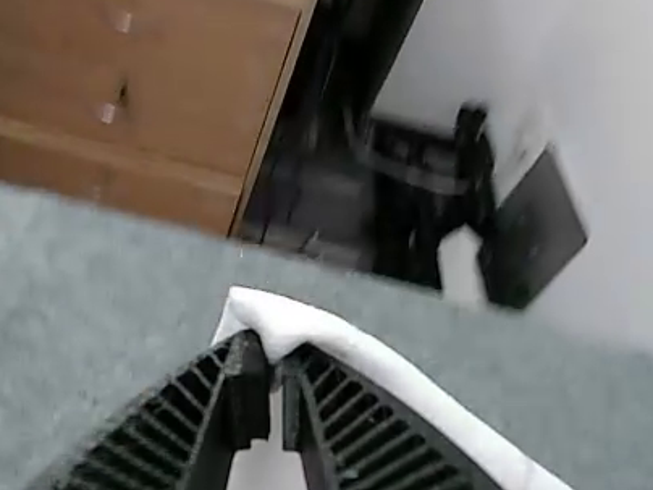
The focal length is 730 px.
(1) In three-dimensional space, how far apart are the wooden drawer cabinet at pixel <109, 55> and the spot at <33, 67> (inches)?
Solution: That's roughly 5.1 inches.
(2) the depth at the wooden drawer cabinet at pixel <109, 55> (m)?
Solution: Somewhere near 1.131 metres.
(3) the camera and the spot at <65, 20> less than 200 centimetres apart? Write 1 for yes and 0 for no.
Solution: 1
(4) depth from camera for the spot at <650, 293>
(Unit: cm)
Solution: About 105.0 centimetres from the camera.
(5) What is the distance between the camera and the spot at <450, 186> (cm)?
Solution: Around 178.4 centimetres.
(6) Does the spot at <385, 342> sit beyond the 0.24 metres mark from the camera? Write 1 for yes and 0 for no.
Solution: 1
